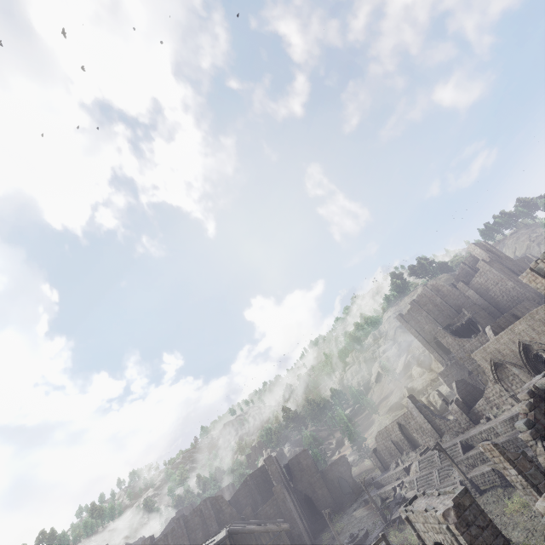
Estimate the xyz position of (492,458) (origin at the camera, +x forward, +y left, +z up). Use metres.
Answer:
(16.20, -13.09, -11.06)

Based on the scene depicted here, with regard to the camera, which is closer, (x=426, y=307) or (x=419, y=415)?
(x=419, y=415)

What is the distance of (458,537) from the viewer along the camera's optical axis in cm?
1465

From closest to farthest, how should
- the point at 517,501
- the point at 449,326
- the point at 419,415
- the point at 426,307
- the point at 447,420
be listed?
the point at 517,501 < the point at 447,420 < the point at 419,415 < the point at 449,326 < the point at 426,307

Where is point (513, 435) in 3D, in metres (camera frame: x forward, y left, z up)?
(25.41, -22.51, -15.20)

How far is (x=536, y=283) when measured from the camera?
24016mm

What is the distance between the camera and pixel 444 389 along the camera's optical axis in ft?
202

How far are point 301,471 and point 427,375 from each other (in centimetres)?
4571

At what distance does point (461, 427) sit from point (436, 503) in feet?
73.6

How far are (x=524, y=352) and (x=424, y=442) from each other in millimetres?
20004

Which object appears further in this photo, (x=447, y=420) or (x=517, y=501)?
(x=447, y=420)

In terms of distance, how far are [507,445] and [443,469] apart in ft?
27.8

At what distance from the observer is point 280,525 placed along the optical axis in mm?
29109

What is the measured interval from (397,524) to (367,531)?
4.85 metres

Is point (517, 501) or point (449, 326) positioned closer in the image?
point (517, 501)

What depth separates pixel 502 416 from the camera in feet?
93.6

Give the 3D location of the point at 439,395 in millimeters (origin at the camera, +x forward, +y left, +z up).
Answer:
(56562, -34733, -25542)

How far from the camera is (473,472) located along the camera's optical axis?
27.3m

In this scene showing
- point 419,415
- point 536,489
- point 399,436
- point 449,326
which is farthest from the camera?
point 449,326

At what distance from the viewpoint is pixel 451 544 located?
606 inches

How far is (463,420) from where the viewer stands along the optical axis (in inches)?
1316

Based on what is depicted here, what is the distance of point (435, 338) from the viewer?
181ft

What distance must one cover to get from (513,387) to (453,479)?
38.4ft
